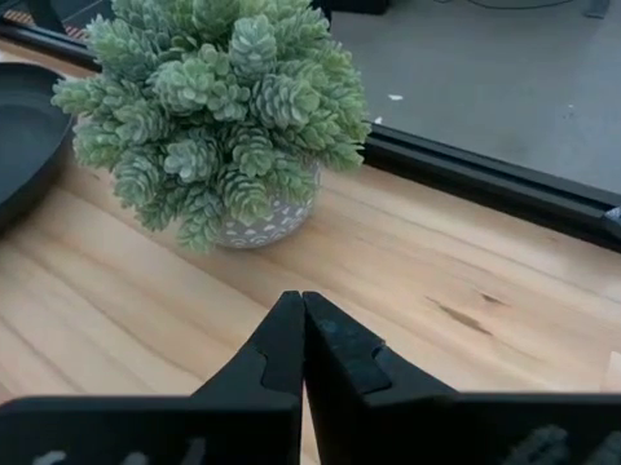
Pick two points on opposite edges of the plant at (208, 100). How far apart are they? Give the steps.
Real size ≈ 13.2 cm
Opposite edges: (81, 163), (332, 40)
Size in the image = sqrt((332 - 81)^2 + (163 - 40)^2) = 280 px
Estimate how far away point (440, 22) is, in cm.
212.2
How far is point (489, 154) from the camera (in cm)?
148.7
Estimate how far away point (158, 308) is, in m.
0.25
